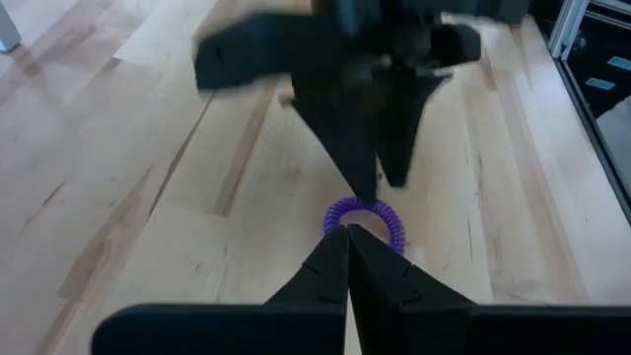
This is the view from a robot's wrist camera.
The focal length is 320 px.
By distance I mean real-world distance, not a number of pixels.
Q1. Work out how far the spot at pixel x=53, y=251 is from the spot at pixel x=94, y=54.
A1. 16.5 cm

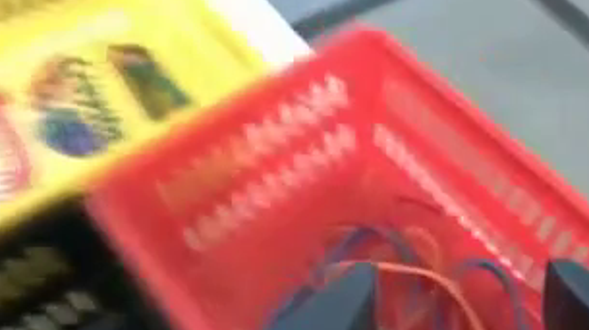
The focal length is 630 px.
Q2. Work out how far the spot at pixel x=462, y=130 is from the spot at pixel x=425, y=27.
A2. 150.8 cm

